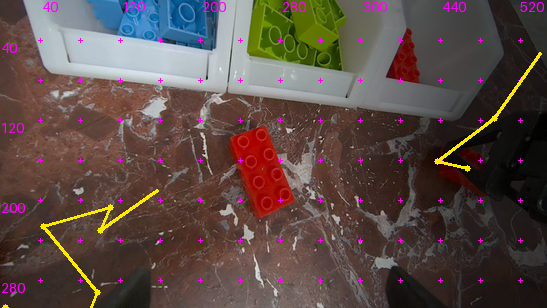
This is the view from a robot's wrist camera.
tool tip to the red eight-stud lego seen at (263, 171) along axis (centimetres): 10
